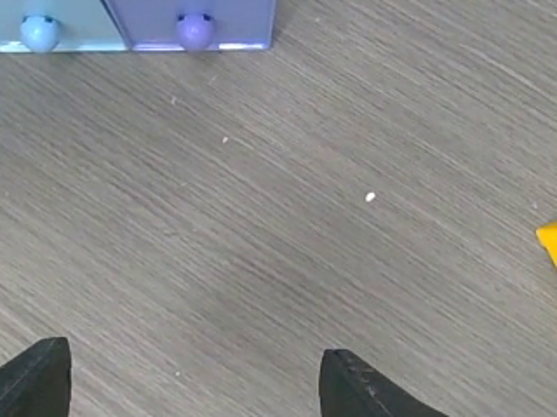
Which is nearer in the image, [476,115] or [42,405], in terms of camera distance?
[42,405]

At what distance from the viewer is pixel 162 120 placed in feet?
1.190

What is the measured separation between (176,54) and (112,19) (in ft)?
0.166

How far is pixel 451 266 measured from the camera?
0.356m

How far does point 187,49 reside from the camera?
333 mm

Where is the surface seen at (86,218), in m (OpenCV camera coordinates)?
(-0.102, 0.005, 0.356)

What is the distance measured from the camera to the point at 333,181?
14.19 inches

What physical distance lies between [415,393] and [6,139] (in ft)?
0.833

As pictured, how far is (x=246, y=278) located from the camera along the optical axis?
354 millimetres

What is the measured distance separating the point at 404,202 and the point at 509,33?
3.94 inches

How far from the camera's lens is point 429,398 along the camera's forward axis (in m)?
0.348

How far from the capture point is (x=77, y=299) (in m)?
0.351

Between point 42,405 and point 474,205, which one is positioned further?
point 474,205

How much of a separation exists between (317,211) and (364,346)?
0.074 m

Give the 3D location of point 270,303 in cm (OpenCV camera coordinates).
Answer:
(-0.4, 4.9, 35.3)

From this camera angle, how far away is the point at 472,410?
1.141 feet

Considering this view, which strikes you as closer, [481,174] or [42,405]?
[42,405]

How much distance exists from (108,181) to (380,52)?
0.511 feet

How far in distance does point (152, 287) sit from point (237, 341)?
2.08 inches

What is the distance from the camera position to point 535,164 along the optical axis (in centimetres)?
36.3

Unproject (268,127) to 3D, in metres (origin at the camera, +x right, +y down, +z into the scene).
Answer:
(-0.006, -0.041, 0.363)
